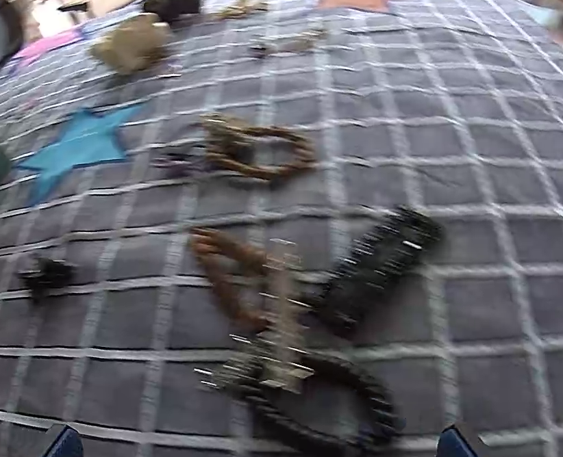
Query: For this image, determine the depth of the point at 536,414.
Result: roughly 0.136 m
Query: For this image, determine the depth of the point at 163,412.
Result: roughly 0.163 m
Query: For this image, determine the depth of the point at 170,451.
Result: roughly 0.151 m
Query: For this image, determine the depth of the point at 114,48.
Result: roughly 0.368 m
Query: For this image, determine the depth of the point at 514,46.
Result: roughly 0.327 m
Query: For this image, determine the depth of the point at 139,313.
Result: roughly 0.198 m
